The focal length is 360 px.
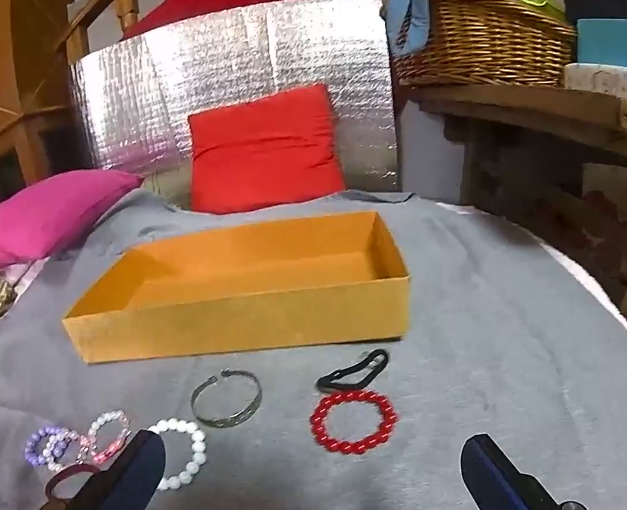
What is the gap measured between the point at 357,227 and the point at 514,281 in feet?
0.711

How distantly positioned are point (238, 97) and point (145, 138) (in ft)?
1.061

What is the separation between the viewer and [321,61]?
0.950 m

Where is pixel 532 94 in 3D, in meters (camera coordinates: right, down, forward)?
(0.312, -0.253, 0.413)

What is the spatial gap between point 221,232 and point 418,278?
26.8cm

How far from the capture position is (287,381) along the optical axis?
0.933 ft

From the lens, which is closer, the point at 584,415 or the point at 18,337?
the point at 584,415

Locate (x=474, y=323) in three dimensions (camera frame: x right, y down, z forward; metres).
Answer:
(0.162, 0.062, 0.327)

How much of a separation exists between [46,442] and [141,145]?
1002 mm

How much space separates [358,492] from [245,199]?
76.9 cm

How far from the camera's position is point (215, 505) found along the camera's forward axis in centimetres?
18.2

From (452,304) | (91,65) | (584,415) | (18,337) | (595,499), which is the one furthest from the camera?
(91,65)

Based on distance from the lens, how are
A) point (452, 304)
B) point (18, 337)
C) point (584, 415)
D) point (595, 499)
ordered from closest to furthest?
point (595, 499) → point (584, 415) → point (452, 304) → point (18, 337)

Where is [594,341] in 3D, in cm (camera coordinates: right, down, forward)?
(29.5, 7.2, 28.0)

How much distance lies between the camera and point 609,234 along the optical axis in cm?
55.7

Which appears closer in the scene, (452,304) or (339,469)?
(339,469)

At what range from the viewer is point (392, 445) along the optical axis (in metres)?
0.213

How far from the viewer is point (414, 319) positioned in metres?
0.344

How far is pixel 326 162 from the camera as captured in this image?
911 millimetres

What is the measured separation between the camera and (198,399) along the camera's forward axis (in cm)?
27.4

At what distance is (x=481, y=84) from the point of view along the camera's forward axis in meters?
0.563

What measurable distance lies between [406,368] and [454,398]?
52mm

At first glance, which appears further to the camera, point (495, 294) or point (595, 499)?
point (495, 294)
